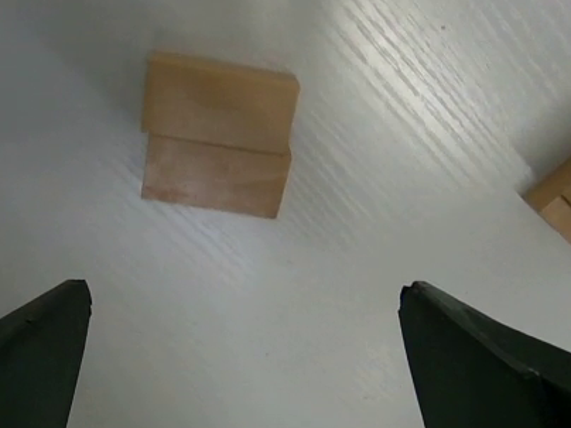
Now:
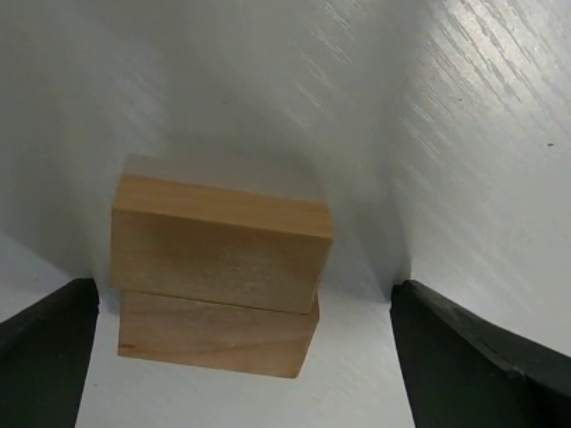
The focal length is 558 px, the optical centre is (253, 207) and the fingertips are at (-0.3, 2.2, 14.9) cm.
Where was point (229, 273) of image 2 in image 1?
[229, 119]
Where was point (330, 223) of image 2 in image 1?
[297, 82]
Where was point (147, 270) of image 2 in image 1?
[170, 118]
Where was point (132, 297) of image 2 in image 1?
[158, 142]
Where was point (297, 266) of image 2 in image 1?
[276, 112]
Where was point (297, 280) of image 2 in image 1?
[276, 125]
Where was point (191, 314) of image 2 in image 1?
[202, 157]
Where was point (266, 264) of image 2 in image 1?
[254, 111]
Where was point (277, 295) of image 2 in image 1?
[263, 139]
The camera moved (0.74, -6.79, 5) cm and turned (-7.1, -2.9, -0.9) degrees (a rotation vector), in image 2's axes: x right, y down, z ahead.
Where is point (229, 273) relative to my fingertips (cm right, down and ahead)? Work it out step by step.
Same point in image 1: (229, 119)
Lens distortion: small
With the camera's turn undone = (229, 119) rotated by (7.1, 2.9, 0.9) degrees = (259, 46)
Shift in y = 46 - 273 = -227 px
Pixels from centre = 46 - 207 = -161 px
Depth = (focal length * move down - pixels from centre * move ahead) / shift = (558 * (-6.79) - (-161) * 5) / (-227) = (-3788.82 - (-805)) / (-227) = -2983.82 / (-227) = 13.1 cm
Right of the camera = (x - centre x) * depth / focal length = (229 - 253) * 13.1 / 558 = -0.6 cm
Down from the camera = (y - centre y) * depth / focal length = (273 - 207) * 13.1 / 558 = 1.5 cm
From the fingertips = (right, down, depth) - fingertips = (-0.6, 1.5, 13.1) - (-0.3, 2.2, 14.9) = (-0.3, -0.7, -1.8) cm
Would closing now pinch that exact spot? maybe
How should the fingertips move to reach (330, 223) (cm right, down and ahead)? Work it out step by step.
Same point in image 1: (297, 82)
Lens distortion: small
With the camera's turn undone = (297, 82) rotated by (7.1, 2.9, 0.9) degrees = (330, 7)
Shift in y = 7 - 223 = -216 px
Pixels from centre = 7 - 207 = -200 px
Depth = (focal length * move down - pixels from centre * move ahead) / shift = (558 * (-6.79) - (-200) * 5) / (-216) = (-3788.82 - (-1000)) / (-216) = -2788.82 / (-216) = 12.9 cm
Right of the camera = (x - centre x) * depth / focal length = (330 - 253) * 12.9 / 558 = 1.8 cm
Down from the camera = (y - centre y) * depth / focal length = (223 - 207) * 12.9 / 558 = 0.4 cm
From the fingertips = (right, down, depth) - fingertips = (1.8, 0.4, 12.9) - (-0.3, 2.2, 14.9) = (2.1, -1.8, -2.0) cm
Would closing now pinch that exact spot? no
